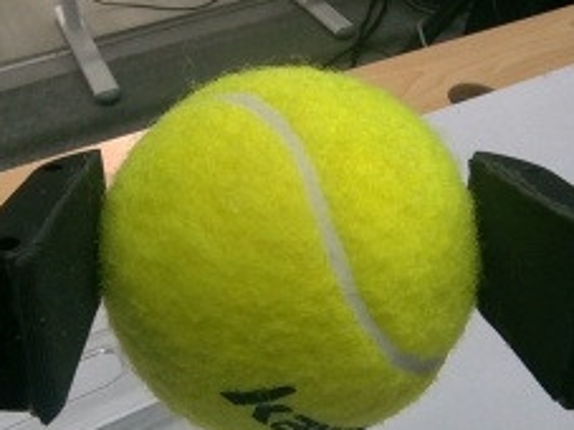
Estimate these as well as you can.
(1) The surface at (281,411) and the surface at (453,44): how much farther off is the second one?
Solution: 491 mm
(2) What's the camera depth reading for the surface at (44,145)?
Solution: 1395 mm
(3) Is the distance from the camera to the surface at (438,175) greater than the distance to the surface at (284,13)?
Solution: no
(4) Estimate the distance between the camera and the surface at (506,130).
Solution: 435 mm
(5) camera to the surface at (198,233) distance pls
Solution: 67 mm
